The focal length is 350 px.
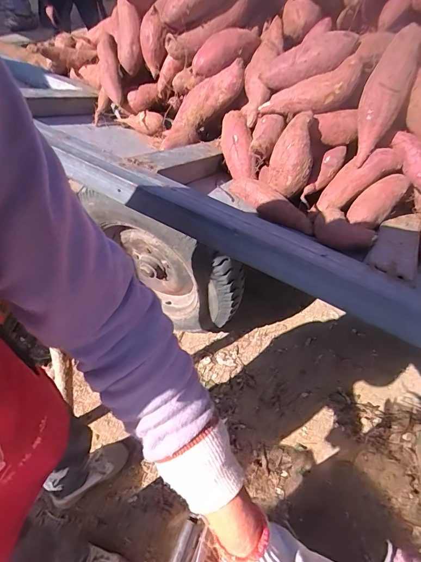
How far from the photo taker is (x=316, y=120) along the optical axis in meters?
0.539

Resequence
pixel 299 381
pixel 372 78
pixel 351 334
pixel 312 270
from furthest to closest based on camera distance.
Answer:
pixel 351 334 > pixel 299 381 > pixel 372 78 > pixel 312 270

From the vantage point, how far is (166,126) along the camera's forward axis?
739mm

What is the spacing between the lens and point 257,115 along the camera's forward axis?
0.581 metres

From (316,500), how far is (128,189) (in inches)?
40.75

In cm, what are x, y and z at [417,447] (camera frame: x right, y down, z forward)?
(64.0, 51.5, 107.7)

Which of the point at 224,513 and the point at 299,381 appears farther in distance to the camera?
the point at 299,381

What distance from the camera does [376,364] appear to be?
1290 millimetres

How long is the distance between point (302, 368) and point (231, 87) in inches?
39.83

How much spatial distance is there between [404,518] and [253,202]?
3.323ft

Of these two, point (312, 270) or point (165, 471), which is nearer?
point (165, 471)

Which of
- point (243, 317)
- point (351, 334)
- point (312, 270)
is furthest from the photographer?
point (243, 317)

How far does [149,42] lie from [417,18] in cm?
46.4

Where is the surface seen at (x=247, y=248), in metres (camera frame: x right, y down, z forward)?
(0.040, -0.035, 0.377)

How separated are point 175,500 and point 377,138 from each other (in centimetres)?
104.4

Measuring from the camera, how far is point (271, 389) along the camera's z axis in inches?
49.10

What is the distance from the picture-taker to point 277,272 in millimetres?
380

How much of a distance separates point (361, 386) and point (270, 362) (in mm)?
328

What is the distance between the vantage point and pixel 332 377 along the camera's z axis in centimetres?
126.9

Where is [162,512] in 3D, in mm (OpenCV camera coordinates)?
(-137, 664, 1002)

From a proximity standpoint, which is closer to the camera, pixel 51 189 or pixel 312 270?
pixel 51 189

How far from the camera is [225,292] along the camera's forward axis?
3.544 feet

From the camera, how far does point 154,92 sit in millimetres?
726
